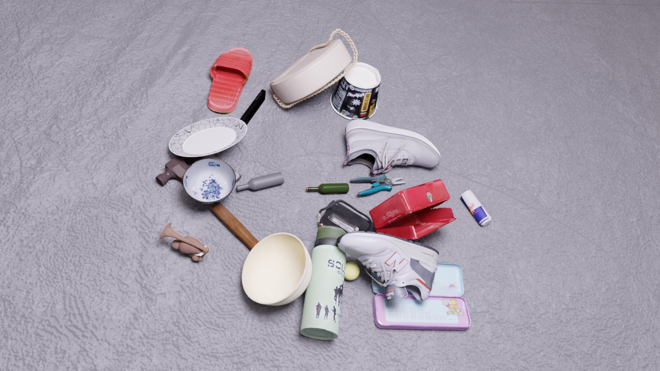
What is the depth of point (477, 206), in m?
1.185
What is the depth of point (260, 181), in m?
1.107
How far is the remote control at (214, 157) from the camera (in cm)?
114.0
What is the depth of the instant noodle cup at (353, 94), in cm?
131.2
